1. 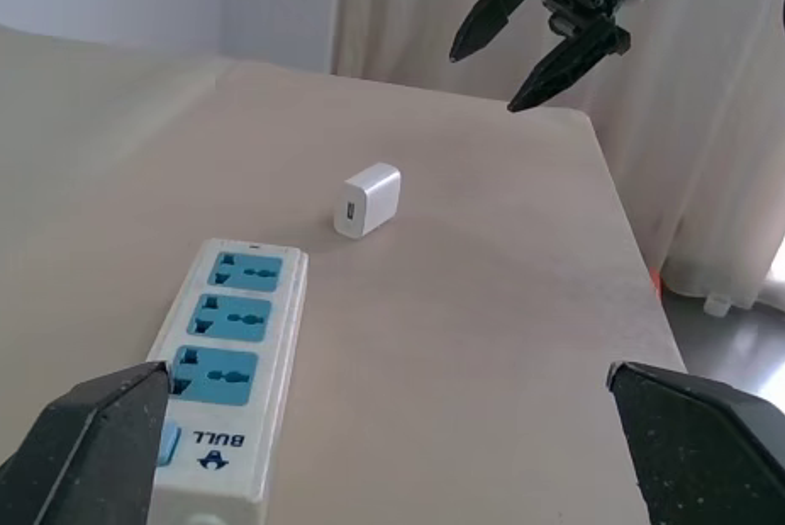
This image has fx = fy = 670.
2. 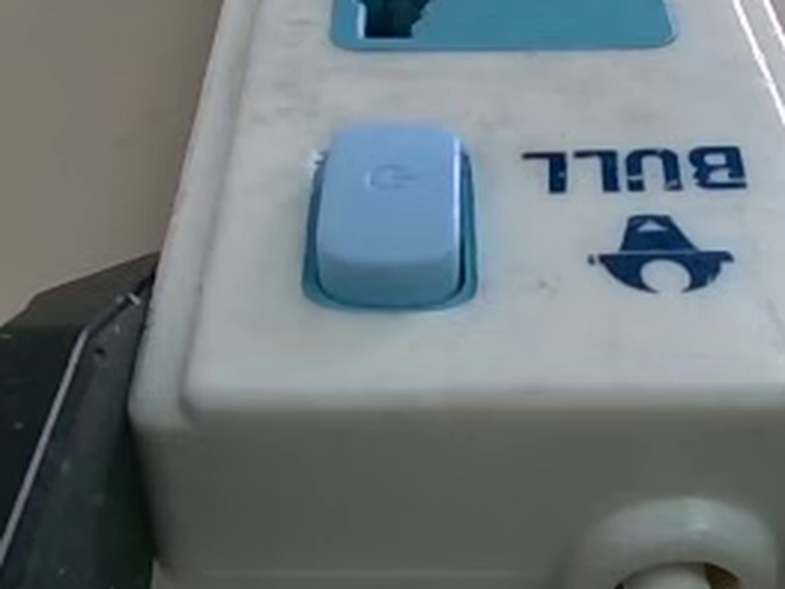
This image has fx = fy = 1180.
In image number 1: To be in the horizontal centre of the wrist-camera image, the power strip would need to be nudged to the right.
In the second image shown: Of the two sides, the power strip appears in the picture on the right.
